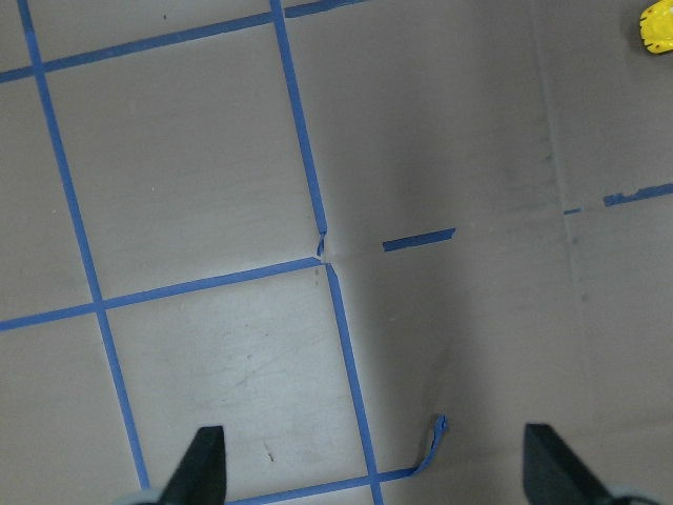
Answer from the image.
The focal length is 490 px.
What's the depth of point column 248, row 213 in this frame (mm)? No need to be exact.
Answer: Depth: 489 mm.
please estimate depth for point column 153, row 158
Measure in mm. No need to be exact.
Answer: Its depth is about 485 mm.
the camera and point column 348, row 450 more than 200 mm apart?
Answer: yep
I'd like the distance from the camera to point column 236, row 254. Measure in mm. No need to be exact.
Answer: Its depth is about 494 mm.
Compute the depth of point column 322, row 321 in camera coordinates. Measure in mm. No need to be exact.
Answer: Somewhere near 500 mm.
Please report the distance between the lens and point column 217, row 146. Measure in mm. No need to be exact.
Answer: Approximately 483 mm.
For this image, determine the depth of point column 435, row 441. Measure in mm. No need to be exact.
Answer: About 511 mm from the camera.
